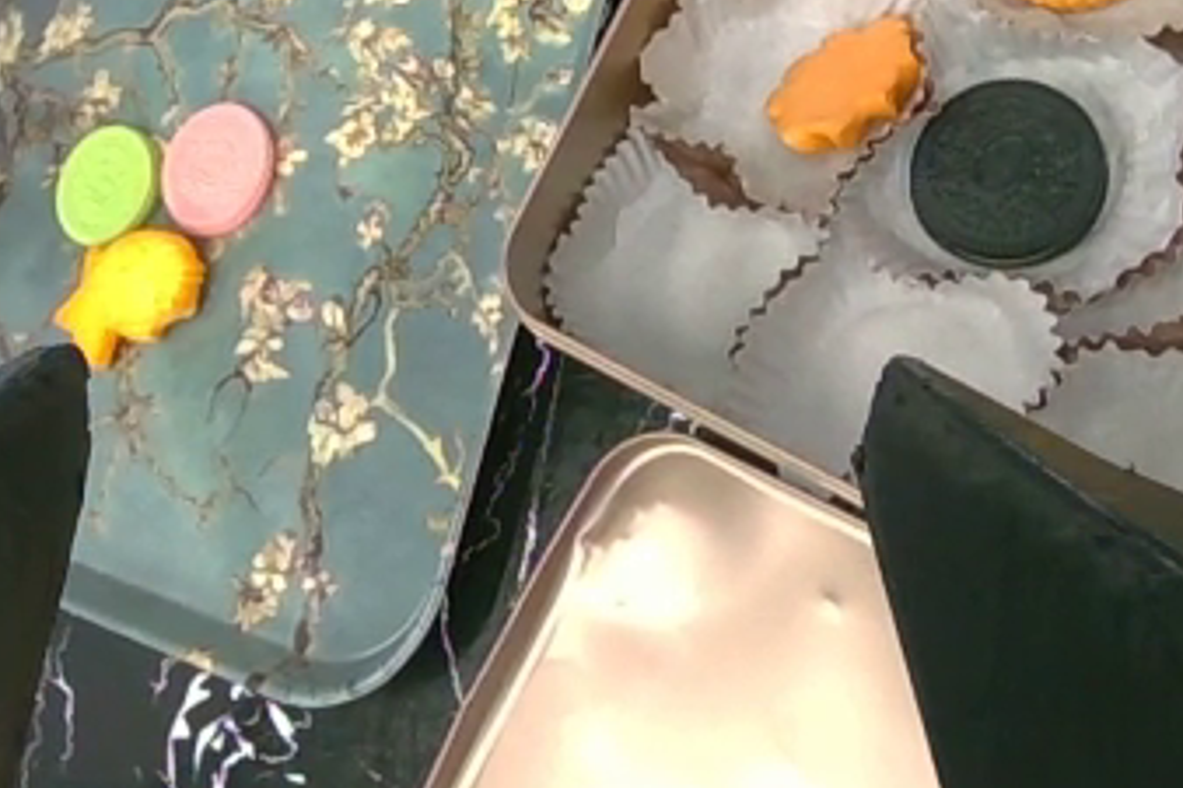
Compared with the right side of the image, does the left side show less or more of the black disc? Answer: less
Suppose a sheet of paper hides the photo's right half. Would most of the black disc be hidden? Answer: yes
